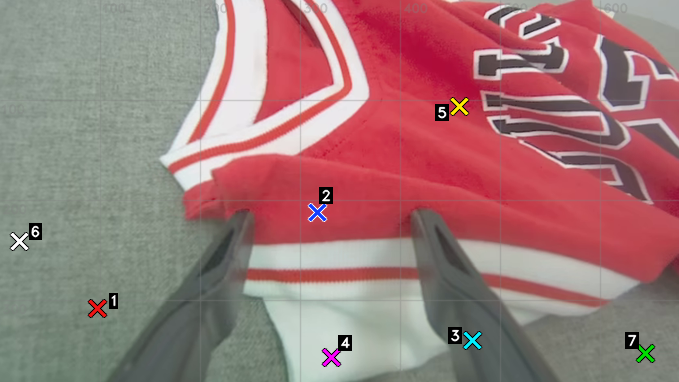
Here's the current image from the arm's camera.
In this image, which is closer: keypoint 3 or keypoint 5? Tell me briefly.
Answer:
Keypoint 3, by the look of it.
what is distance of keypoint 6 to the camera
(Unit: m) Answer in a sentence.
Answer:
Its depth is about 0.102 m.
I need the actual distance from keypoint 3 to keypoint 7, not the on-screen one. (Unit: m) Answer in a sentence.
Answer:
The distance is about 0.133 m.
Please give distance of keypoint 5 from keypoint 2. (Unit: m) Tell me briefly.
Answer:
Looks like 0.104 m.
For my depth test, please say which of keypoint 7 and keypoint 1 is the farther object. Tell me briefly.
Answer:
Probably keypoint 7.
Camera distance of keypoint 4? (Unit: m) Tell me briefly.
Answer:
Roughly 0.111 m.
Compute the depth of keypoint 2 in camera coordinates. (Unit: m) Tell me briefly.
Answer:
Roughly 0.118 m from the viewpoint.
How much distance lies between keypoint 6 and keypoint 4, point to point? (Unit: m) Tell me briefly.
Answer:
Straight line: 0.092 m.
